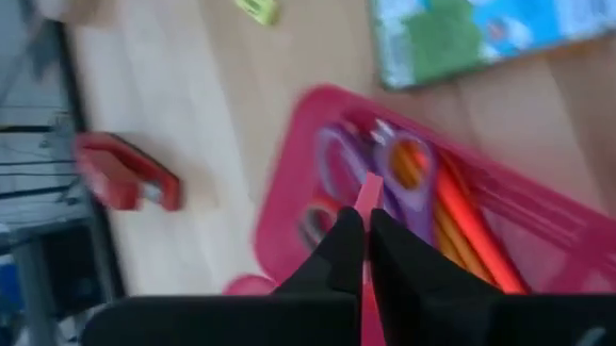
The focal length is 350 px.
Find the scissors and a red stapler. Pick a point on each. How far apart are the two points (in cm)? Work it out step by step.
Scissors: at (365, 157), depth ~ 20.6 cm
Red stapler: at (127, 178), depth ~ 34.5 cm
Offset across the image ~ 22.7 cm
Depth offset = 34.5 - 20.6 = 13.9 cm
Straight-line distance = sqrt(offset across the image**2 + depth offset**2) = sqrt(22.7**2 + 13.9**2) = 26.6 cm
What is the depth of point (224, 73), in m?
0.308
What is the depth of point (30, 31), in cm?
313.8
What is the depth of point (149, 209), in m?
0.409
